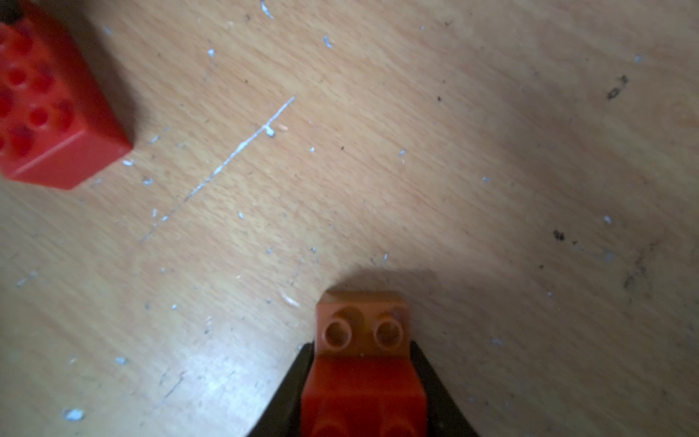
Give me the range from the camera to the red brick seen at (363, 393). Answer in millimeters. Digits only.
65
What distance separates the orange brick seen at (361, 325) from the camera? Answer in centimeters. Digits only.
8.3
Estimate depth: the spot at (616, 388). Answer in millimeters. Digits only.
98
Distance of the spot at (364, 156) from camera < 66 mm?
No
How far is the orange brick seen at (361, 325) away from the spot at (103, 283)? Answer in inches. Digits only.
4.2
